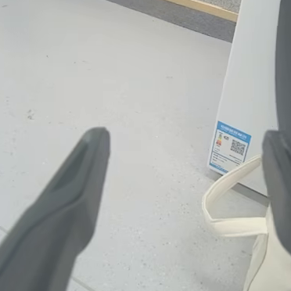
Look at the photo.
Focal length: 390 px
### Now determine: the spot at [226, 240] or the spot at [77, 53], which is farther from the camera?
the spot at [77, 53]

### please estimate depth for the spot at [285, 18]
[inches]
18.8 in

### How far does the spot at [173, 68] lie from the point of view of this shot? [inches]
44.6 in

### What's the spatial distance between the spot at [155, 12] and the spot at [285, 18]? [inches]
41.8 in

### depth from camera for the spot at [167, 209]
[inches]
28.0 in

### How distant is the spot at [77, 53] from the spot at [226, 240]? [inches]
28.9 in

